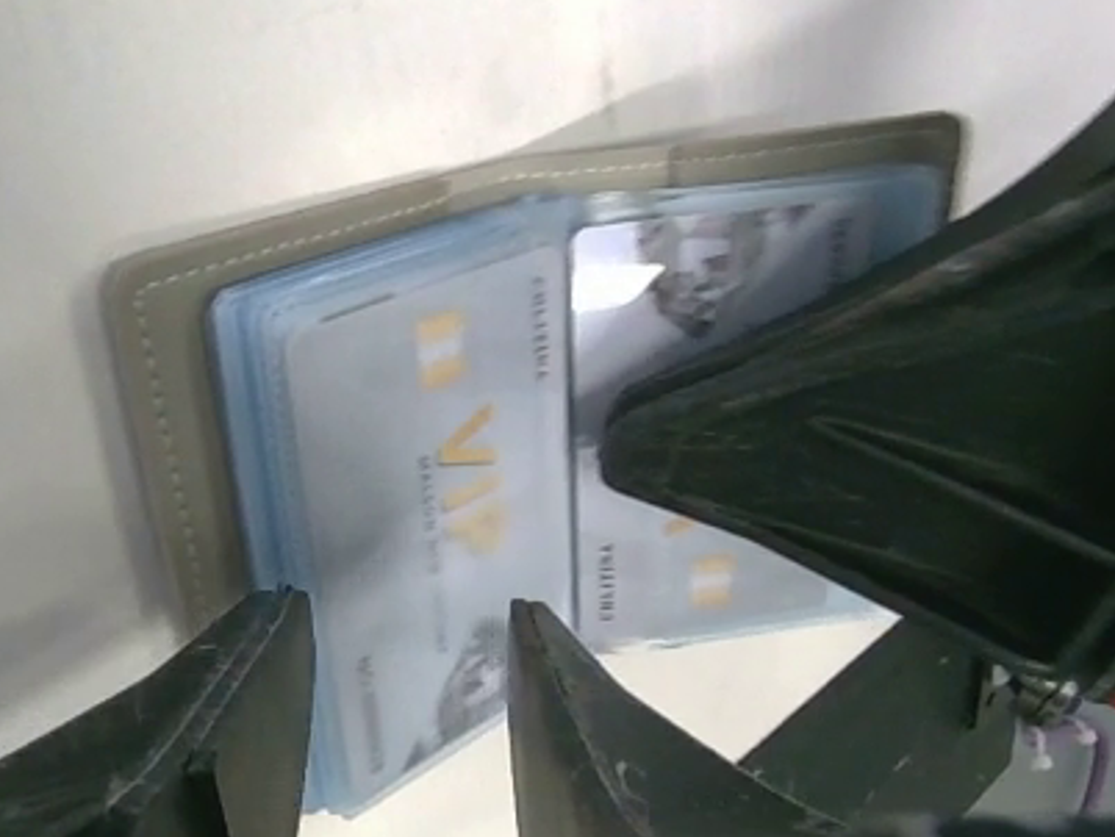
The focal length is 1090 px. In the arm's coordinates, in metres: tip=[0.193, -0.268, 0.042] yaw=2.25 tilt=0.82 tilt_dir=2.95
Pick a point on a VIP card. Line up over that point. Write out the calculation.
VIP card: pixel (434, 497)
Spot straight below the gripper: (313, 551)
Error right in the picture: about 0.023 m
Error up in the picture: about 0.003 m
Picture right, in the arm's axes = (cos(yaw), sin(yaw)) = (cos(2.25), sin(2.25)) = (-0.628, 0.778)
Picture up, in the arm's axes = (-sin(yaw), cos(yaw)) = (-0.778, -0.628)
Move = error right * picture right + error up * picture up = 0.023 * (-0.628, 0.778) + 0.003 * (-0.778, -0.628) = (-0.017, 0.016) m
Goal = tip + move = (0.193, -0.268) + (-0.017, 0.016) = (0.176, -0.252) m
Length of the move = sqrt((-0.017)^2 + 0.016^2) = 0.023 m
Already lined up (within 0.02 m)? 0.023 >= 0.02, so no
